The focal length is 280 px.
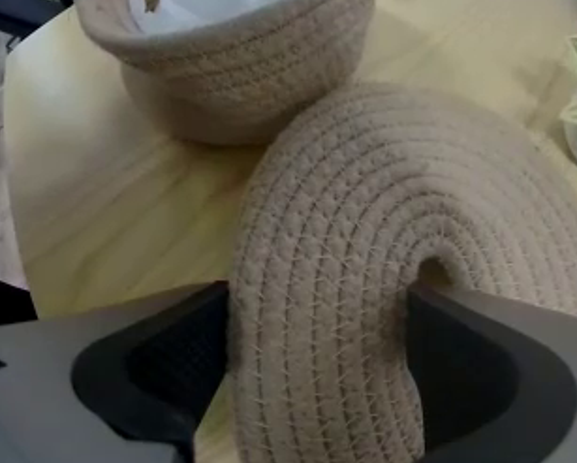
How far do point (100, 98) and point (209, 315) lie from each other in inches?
7.97

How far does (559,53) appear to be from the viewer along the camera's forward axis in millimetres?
142

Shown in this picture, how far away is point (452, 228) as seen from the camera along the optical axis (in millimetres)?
97

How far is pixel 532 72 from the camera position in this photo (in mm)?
141

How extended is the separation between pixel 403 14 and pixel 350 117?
16.3 cm

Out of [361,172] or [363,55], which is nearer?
[361,172]

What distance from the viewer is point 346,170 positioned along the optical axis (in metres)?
0.103

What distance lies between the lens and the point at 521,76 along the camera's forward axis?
142 mm

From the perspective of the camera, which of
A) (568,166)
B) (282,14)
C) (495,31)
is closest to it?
(282,14)

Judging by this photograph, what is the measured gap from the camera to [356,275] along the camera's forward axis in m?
0.100

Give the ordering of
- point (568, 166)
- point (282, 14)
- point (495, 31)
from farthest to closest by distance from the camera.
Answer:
point (495, 31) > point (568, 166) > point (282, 14)

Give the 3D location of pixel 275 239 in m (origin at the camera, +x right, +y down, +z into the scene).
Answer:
(-0.005, 0.003, 0.104)

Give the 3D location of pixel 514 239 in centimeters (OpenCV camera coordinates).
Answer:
(8.7, 0.8, 9.4)

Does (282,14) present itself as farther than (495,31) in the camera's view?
No

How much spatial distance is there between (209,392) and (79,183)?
0.500 feet

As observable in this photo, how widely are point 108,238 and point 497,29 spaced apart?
0.320m

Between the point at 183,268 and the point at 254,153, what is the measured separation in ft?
0.226

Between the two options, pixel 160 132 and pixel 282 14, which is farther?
pixel 160 132

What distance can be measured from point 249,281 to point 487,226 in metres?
0.090

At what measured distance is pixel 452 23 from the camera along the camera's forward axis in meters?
0.165

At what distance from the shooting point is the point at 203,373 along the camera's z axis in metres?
0.088

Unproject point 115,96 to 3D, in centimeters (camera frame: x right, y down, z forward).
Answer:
(-13.6, -9.4, 18.8)

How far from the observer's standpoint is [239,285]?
0.102 m
